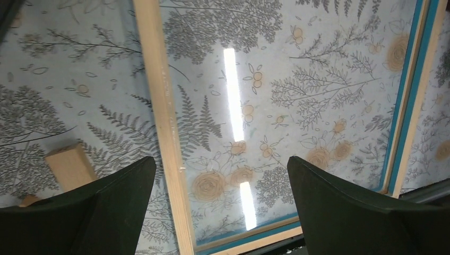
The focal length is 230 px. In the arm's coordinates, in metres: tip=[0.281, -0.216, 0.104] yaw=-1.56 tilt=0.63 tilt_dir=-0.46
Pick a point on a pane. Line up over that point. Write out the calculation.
Pane: at (286, 68)
Going straight down, the gripper lands at: (194, 120)
Offset right in the image: about 0.101 m
Offset up in the image: about 0.050 m
Image right, in the arm's axes = (cos(yaw), sin(yaw)) = (cos(-1.56), sin(-1.56)) = (0.011, -1.000)
Image up, in the arm's axes = (-sin(yaw), cos(yaw)) = (1.000, 0.011)
Move = offset right * image right + offset up * image up = 0.101 * (0.011, -1.000) + 0.050 * (1.000, 0.011) = (0.051, -0.100) m
Target = tip + move = (0.281, -0.216) + (0.051, -0.100) = (0.332, -0.316) m
Distance to move = sqrt(0.051^2 + (-0.100)^2) = 0.112 m
Lined up already (within 0.02 m)? 0.112 >= 0.02, so no
